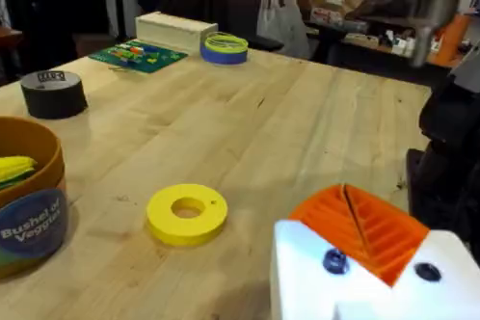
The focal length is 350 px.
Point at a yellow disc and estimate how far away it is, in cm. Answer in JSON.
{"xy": [180, 229], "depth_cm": 36.3}
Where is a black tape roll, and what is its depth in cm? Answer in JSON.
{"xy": [52, 88], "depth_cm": 53.5}
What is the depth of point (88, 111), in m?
0.583
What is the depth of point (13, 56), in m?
2.131
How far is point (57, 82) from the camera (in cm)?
55.3
